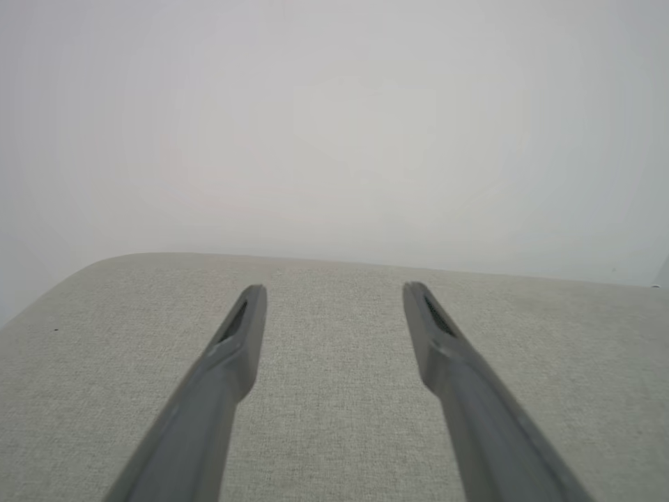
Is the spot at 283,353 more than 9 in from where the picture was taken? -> yes
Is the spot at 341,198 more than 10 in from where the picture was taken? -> yes
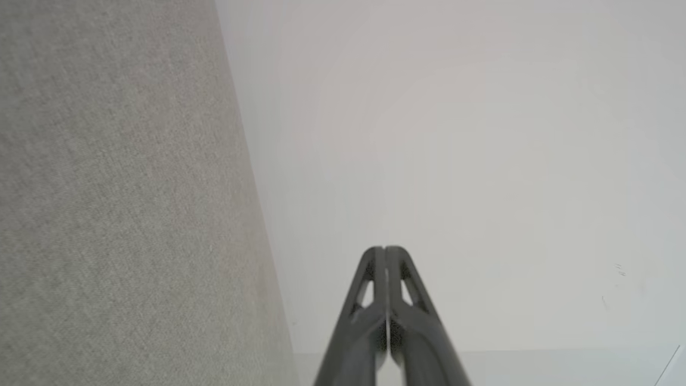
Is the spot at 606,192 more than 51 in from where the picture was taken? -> no
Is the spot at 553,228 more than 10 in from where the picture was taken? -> yes
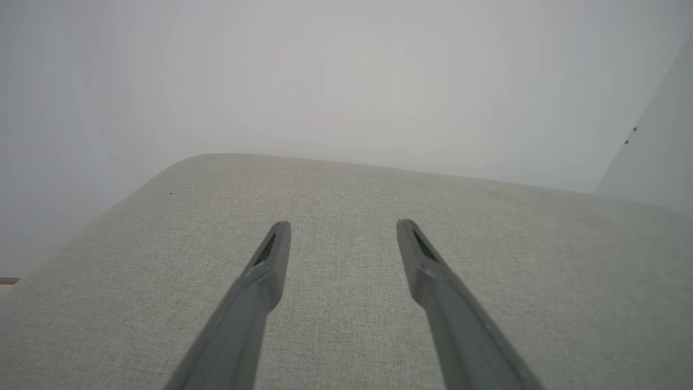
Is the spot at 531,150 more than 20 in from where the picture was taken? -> yes
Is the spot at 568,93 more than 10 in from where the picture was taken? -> yes
